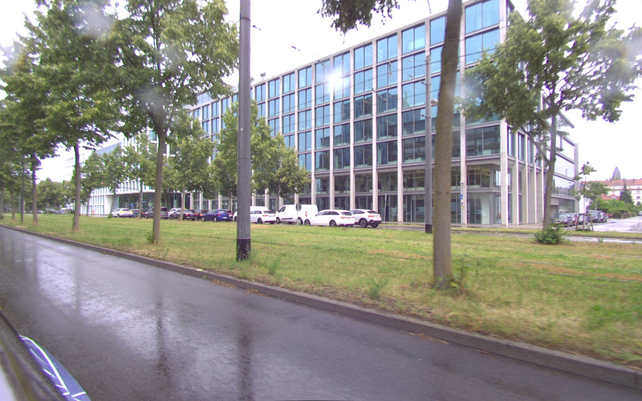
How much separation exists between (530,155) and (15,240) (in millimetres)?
50766

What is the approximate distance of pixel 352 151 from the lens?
47870mm

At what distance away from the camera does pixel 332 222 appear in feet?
85.8

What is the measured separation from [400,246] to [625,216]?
94843mm

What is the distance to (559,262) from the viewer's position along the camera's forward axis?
7.27 meters

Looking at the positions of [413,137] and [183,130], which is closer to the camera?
[183,130]

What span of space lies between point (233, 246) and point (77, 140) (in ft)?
35.7

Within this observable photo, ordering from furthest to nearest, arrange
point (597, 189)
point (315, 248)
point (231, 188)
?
point (231, 188), point (597, 189), point (315, 248)

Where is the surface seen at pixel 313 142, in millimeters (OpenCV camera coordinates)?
(-397, -8779, 52844)

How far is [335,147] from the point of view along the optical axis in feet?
164

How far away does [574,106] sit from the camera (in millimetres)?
13560

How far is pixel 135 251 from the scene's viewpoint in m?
9.28

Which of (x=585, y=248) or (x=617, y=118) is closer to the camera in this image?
(x=585, y=248)

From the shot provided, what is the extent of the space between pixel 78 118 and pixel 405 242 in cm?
1522

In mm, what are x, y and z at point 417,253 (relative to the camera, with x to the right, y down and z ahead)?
(2755, 1425, 9076)

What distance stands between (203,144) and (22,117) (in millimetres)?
16818

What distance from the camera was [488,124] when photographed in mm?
36271

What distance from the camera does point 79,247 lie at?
37.8 feet

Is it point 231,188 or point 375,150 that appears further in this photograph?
point 231,188

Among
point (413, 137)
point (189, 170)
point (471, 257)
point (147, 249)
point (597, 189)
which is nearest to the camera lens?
point (471, 257)

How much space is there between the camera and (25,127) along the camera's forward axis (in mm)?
15974

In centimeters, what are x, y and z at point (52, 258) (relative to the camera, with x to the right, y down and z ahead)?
(-713, 155, 905)

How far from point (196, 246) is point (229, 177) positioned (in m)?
39.7
